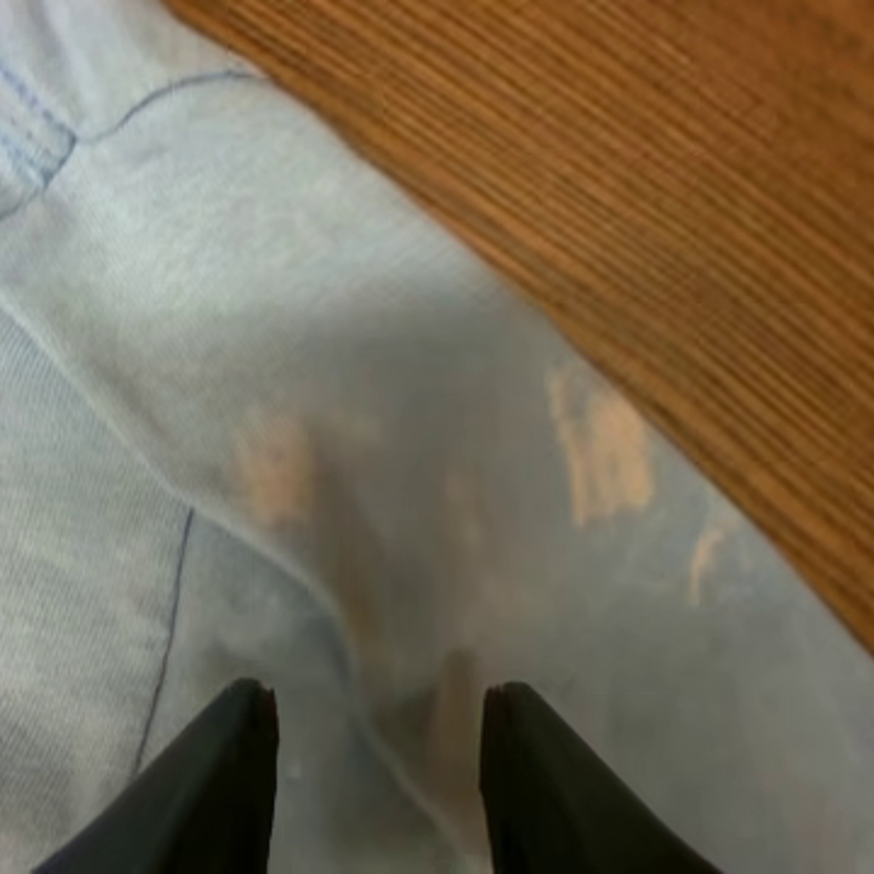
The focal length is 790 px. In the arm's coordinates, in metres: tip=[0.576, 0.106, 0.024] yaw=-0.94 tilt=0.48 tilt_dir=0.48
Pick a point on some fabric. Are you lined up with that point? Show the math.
Fabric: pixel (100, 428)
Going straight down, the gripper lands at: (364, 675)
Gap right in the picture: about -0.040 m
Gap up in the picture: about 0.037 m
Picture right, in the arm's axes = (cos(yaw), sin(yaw)) = (cos(-0.94), sin(-0.94)) = (0.590, -0.808)
Picture up, in the arm's axes = (-sin(yaw), cos(yaw)) = (0.808, 0.590)
Move = gap right * picture right + gap up * picture up = -0.040 * (0.590, -0.808) + 0.037 * (0.808, 0.590) = (0.006, 0.054) m
Goal = tip + move = (0.576, 0.106) + (0.006, 0.054) = (0.582, 0.160) m
Distance to move = sqrt(0.006^2 + 0.054^2) = 0.054 m
Lined up (within 0.02 m)? 0.054 >= 0.02, so no
